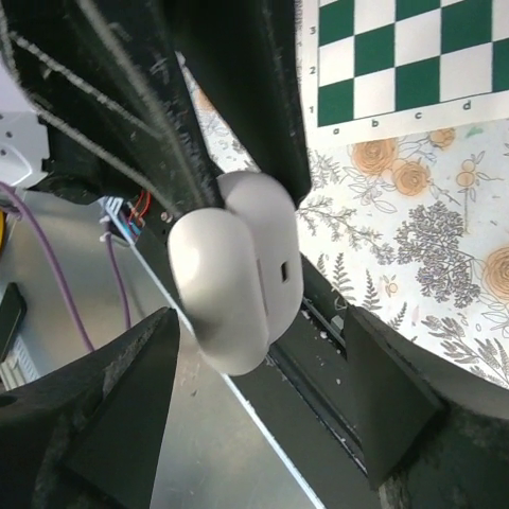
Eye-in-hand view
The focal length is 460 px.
Prompt: Say how far the tool tip is from the charging case at (234, 259). [centimetres] Round it. Tell me briefly.
Response: 3cm, roughly.

Prompt: fingertips—the chessboard at (419, 66) distance, in centimetres? Round it. Tell me briefly.
Response: Around 30cm, I'd say.

